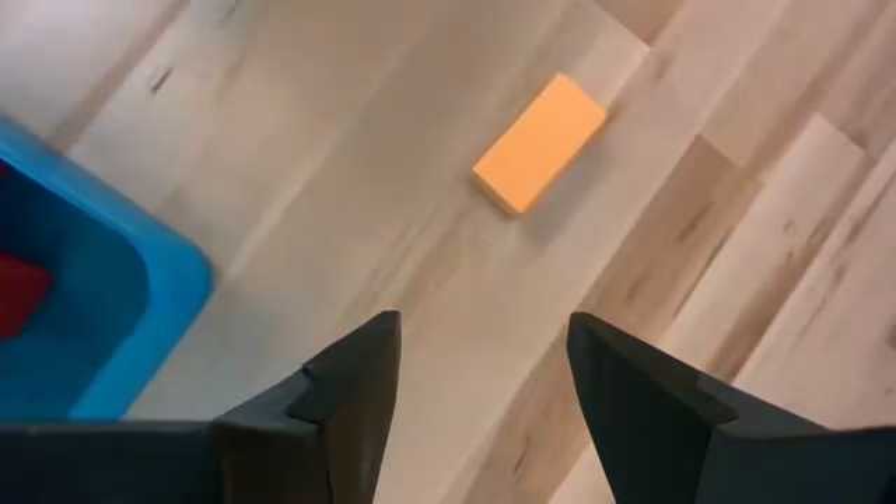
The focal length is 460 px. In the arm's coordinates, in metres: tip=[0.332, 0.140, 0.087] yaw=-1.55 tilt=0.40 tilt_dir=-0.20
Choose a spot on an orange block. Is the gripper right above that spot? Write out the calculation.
Orange block: pixel (524, 161)
Spot straight below the gripper: (454, 308)
Offset right in the picture ≈ 0.029 m
Offset up in the picture ≈ 0.063 m
Picture right, in the arm's axes = (cos(yaw), sin(yaw)) = (cos(-1.55), sin(-1.55)) = (0.021, -1.000)
Picture up, in the arm's axes = (-sin(yaw), cos(yaw)) = (1.000, 0.021)
Move = offset right × picture right + offset up × picture up = 0.029 × (0.021, -1.000) + 0.063 × (1.000, 0.021) = (0.064, -0.028) m
New position = tip + move = (0.332, 0.140) + (0.064, -0.028) = (0.396, 0.112) m
Distance to move = √(0.064² + (-0.028)²) = 0.070 m
Lined up (within 0.02 m)? 0.070 ≥ 0.02, so no
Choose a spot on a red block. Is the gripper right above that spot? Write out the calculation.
Red block: pixel (25, 280)
Spot straight below the gripper: (454, 308)
Offset right in the picture ≈ -0.170 m
Offset up in the picture ≈ 0.013 m
Picture right, in the arm's axes = (cos(yaw), sin(yaw)) = (cos(-1.55), sin(-1.55)) = (0.021, -1.000)
Picture up, in the arm's axes = (-sin(yaw), cos(yaw)) = (1.000, 0.021)
Move = offset right × picture right + offset up × picture up = -0.170 × (0.021, -1.000) + 0.013 × (1.000, 0.021) = (0.009, 0.170) m
New position = tip + move = (0.332, 0.140) + (0.009, 0.170) = (0.341, 0.310) m
Distance to move = √(0.009² + 0.170²) = 0.170 m
Lined up (within 0.02 m)? 0.170 ≥ 0.02, so no
